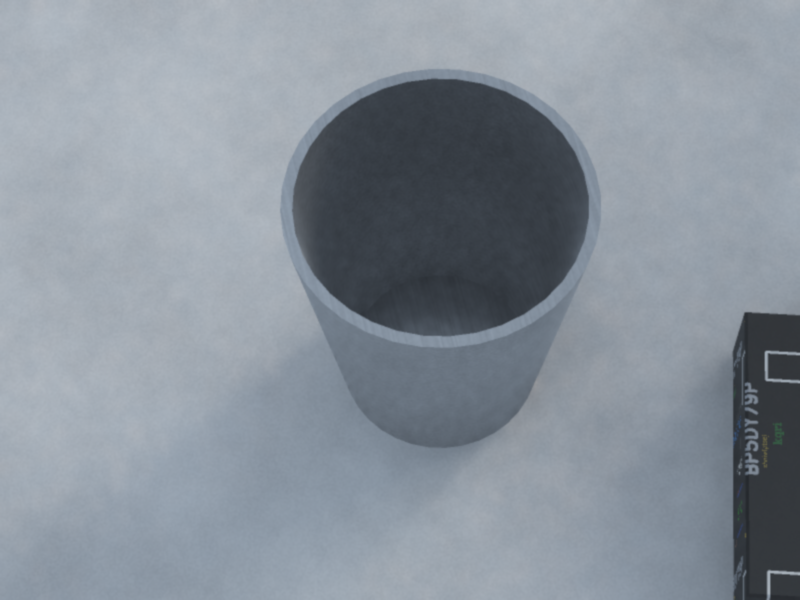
Q1. Estimate the real-world distance between the spot at <458, 237> and the spot at <335, 420>.
A1. 6.3 cm

Q2. Measure how far the cup at <440, 245> and the spot at <414, 244> are from each other.
A2. 0.8 cm

Q3. Tell me how far into the scene the cup at <440, 245> sits, measured from the camera.
A3. 57.6 cm

